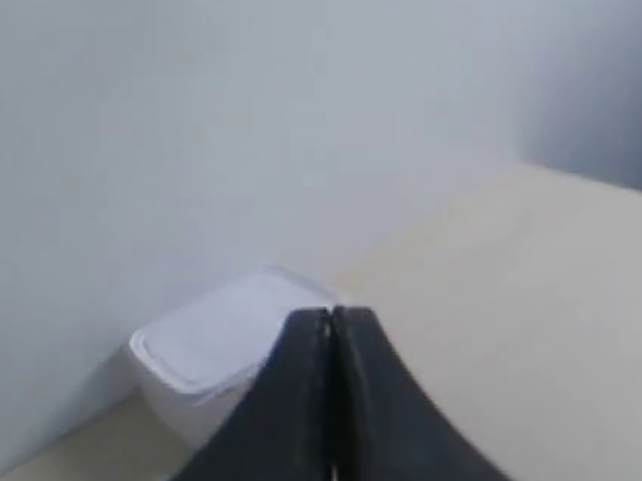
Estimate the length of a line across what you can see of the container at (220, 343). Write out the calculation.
Actual size ~ 18.5 cm
Edge pixels: (151, 407), (278, 269)
Apparent size = sqrt((278 - 151)**2 + (407 - 269)**2) = 188 px
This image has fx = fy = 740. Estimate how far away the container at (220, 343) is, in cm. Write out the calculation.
Depth = focal length * actual size / apparent size = 740 * 18.5 / 188 = 72.8 cm
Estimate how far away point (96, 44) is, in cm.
59.6
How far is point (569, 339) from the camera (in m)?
0.719
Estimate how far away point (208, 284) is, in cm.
74.3
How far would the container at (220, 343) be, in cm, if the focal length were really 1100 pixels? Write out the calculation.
Depth = focal length * actual size / apparent size = 1100 * 18.5 / 188 = 108.2 cm
